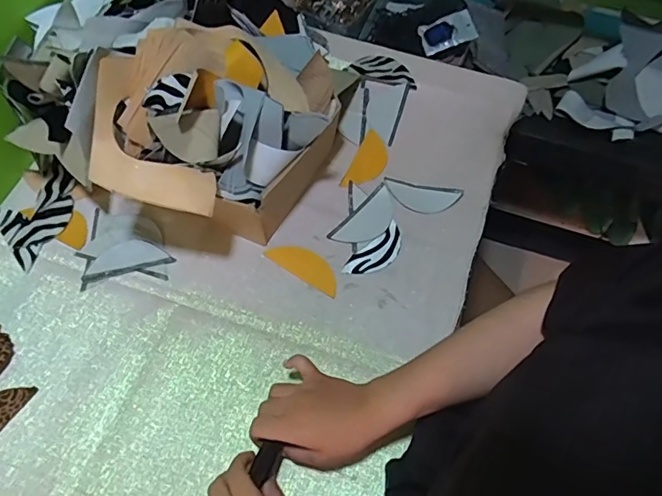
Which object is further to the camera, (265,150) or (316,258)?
(316,258)

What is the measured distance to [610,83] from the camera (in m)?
0.890

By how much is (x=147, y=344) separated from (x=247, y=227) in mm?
185

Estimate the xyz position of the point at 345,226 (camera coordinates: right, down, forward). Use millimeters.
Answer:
(19, -29, 671)

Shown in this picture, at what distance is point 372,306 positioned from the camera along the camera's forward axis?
0.620 metres

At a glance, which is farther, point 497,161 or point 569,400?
point 497,161

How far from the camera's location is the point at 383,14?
3.235ft

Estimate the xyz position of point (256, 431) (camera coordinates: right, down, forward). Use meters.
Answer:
(-0.072, 0.178, 0.491)

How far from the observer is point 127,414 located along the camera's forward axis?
0.547 m

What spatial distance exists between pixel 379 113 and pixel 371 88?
0.058 meters

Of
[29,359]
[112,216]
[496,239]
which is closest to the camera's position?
[29,359]

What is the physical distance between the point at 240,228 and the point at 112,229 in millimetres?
163

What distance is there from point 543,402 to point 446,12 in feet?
2.868

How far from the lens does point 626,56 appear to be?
2.879 ft

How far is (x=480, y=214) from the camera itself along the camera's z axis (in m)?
0.671

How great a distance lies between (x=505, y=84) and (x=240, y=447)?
637mm

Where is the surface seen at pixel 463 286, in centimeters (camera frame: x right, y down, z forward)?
(16.5, 4.8, 63.1)

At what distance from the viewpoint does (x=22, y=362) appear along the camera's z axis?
566 millimetres

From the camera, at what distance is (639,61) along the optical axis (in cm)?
87.6

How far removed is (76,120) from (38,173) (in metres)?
0.261

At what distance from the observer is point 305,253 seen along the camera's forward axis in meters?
0.649

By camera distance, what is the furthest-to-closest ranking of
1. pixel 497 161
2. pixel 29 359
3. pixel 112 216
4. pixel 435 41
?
pixel 435 41 > pixel 497 161 > pixel 112 216 > pixel 29 359

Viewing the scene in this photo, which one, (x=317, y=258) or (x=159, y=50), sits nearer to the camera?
(x=159, y=50)
